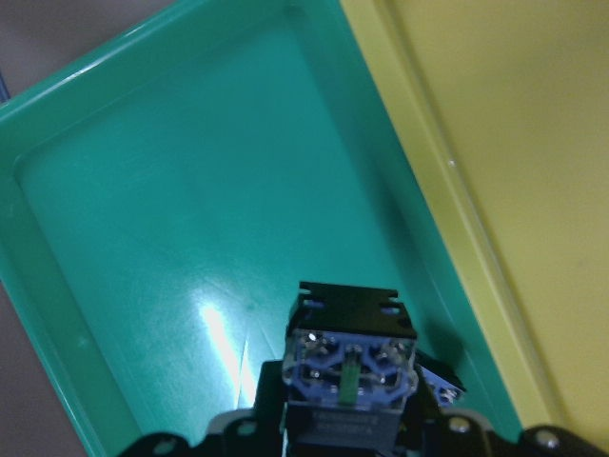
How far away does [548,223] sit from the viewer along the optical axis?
0.239 meters

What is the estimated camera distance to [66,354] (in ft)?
0.896

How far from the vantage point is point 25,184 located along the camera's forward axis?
280 millimetres

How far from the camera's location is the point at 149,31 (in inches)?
9.64

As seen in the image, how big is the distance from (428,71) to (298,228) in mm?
112

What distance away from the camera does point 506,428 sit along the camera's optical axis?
24.7 centimetres

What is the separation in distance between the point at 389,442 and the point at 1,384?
11.74 inches

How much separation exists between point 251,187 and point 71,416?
0.584 ft

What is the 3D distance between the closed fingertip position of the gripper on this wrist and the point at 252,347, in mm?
118

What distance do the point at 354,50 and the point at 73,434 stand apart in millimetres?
302

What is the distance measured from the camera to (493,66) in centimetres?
23.6

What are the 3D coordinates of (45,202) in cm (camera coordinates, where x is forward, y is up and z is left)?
(27.9, 1.7, 16.5)

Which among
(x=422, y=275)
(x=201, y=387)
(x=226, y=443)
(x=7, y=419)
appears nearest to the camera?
(x=226, y=443)

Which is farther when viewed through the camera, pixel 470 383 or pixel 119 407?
pixel 119 407

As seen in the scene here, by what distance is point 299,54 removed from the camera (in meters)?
0.248

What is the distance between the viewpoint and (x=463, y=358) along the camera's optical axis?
25.1cm

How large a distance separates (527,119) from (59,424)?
0.350m

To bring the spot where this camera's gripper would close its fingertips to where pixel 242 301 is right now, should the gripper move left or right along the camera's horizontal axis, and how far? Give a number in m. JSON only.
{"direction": "left", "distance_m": 0.051}

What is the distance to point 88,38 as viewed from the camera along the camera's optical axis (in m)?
0.266

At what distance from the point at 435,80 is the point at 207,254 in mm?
163

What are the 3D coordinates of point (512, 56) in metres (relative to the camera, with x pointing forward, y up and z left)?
(0.234, 0.091, -0.109)

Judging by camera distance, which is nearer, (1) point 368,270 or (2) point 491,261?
(2) point 491,261

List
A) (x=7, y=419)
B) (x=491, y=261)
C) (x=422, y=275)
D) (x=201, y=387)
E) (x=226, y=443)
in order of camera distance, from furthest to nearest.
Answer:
(x=7, y=419) > (x=201, y=387) > (x=422, y=275) > (x=491, y=261) > (x=226, y=443)

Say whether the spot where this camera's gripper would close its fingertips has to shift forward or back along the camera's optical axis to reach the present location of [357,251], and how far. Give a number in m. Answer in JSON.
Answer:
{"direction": "forward", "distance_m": 0.094}

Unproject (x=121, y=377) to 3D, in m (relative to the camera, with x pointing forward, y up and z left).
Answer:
(0.283, -0.095, 0.119)

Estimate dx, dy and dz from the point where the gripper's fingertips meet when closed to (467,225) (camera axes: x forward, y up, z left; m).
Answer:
(0.055, 0.059, -0.067)

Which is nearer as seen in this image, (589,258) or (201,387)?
(589,258)
